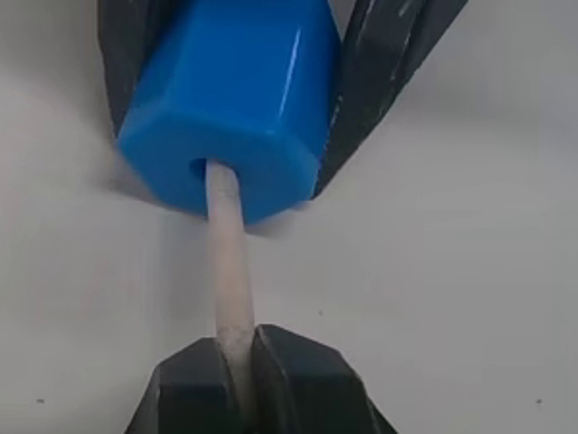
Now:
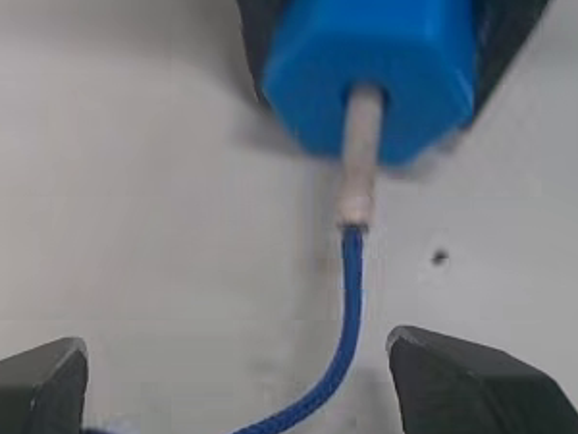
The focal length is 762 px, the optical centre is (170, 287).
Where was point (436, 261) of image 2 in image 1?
moved
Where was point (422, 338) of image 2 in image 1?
on the gripper
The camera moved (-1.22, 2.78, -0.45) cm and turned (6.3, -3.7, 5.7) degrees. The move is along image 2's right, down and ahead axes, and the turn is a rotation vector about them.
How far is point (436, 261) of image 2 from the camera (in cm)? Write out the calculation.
Same point in image 1: it moved, so can't triangulate
Estimated depth ≈ 11.9 cm
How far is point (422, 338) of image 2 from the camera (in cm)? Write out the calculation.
Same point in image 1: it moves with the camera, so can't triangulate
Estimated depth ≈ 9.0 cm
